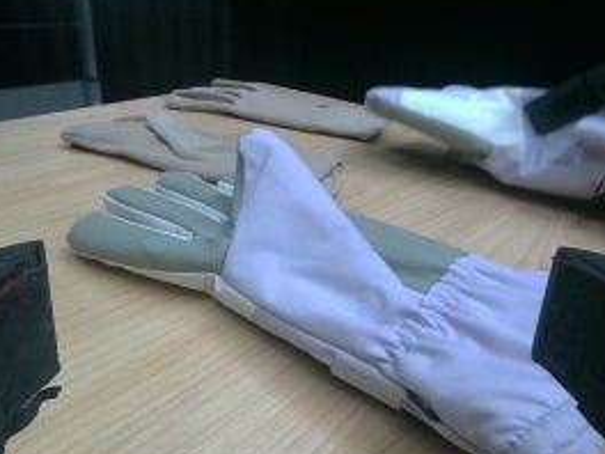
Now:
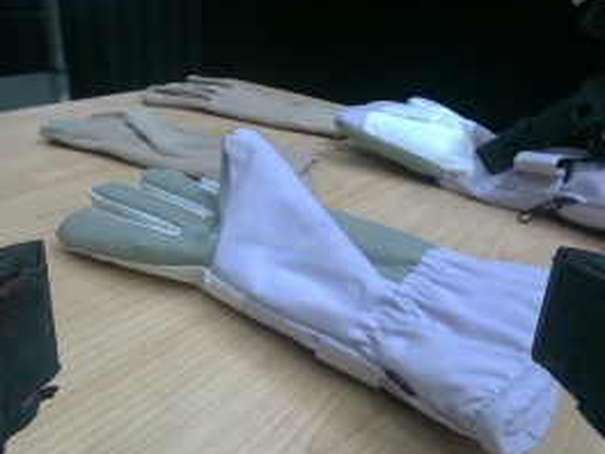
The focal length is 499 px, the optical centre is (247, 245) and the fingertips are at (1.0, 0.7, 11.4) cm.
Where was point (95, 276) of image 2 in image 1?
[103, 282]
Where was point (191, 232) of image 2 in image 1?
[203, 237]
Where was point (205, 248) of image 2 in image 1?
[216, 254]
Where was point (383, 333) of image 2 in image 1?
[405, 349]
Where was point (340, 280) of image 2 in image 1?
[359, 290]
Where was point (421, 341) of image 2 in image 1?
[447, 359]
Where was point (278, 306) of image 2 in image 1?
[291, 317]
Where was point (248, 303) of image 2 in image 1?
[260, 313]
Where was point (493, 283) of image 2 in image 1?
[530, 294]
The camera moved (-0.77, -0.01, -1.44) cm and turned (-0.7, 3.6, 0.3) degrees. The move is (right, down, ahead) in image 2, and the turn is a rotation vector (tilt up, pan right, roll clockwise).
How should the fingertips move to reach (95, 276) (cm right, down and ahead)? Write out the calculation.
In image 1: (103, 282)
Lens distortion: small
With the camera's turn undone = (103, 282) rotated by (0.7, -3.6, -0.3) degrees = (69, 277)
Disparity in x = 69 - 95 = -26 px
Pixels from centre = 69 - 247 = -178 px
Depth = (focal length × move right - pixels from centre × move ahead) / disparity = (499 × (-0.77) - (-178) × (-1.44)) / (-26) = (-384.23 - 256.32) / (-26) = -640.55 / (-26) = 24.6 cm
Right of the camera = (x - centre x) × depth / focal length = (95 - 247) × 24.6 / 499 = -7.5 cm
Down from the camera = (y - centre y) × depth / focal length = (276 - 245) × 24.6 / 499 = 1.5 cm
Offset = (right, down, depth) - fingertips = (-7.5, 1.5, 24.6) - (1.0, 0.7, 11.4) = (-8.5, 0.8, 13.2) cm
If I closed now, would that point be between the fingertips? no
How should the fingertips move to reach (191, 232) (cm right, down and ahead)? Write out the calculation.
In image 1: (203, 237)
Lens distortion: small
With the camera's turn undone = (203, 237) rotated by (0.7, -3.6, -0.3) degrees = (171, 231)
Disparity in x = 171 - 191 = -20 px
Pixels from centre = 171 - 247 = -76 px
Depth = (focal length × move right - pixels from centre × move ahead) / disparity = (499 × (-0.77) - (-76) × (-1.44)) / (-20) = (-384.23 - 109.44) / (-20) = -493.67 / (-20) = 24.7 cm
Right of the camera = (x - centre x) × depth / focal length = (191 - 247) × 24.7 / 499 = -2.8 cm
Down from the camera = (y - centre y) × depth / focal length = (232 - 245) × 24.7 / 499 = -0.6 cm
Offset = (right, down, depth) - fingertips = (-2.8, -0.6, 24.7) - (1.0, 0.7, 11.4) = (-3.8, -1.3, 13.3) cm
If I closed now, would that point be between the fingertips? no
